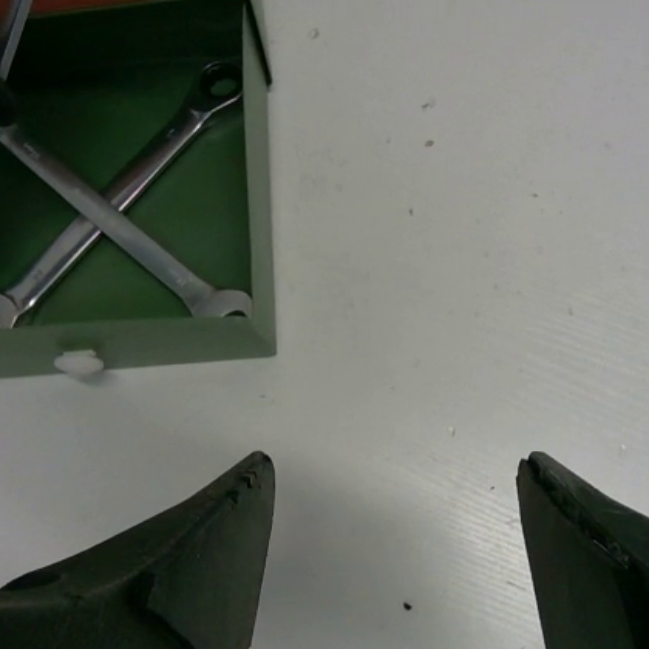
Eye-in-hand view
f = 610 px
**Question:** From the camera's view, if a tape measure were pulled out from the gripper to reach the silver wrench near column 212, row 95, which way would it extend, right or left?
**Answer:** left

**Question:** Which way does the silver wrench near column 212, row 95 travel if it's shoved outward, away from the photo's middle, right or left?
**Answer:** left

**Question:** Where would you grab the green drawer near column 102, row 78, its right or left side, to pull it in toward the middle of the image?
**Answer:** right

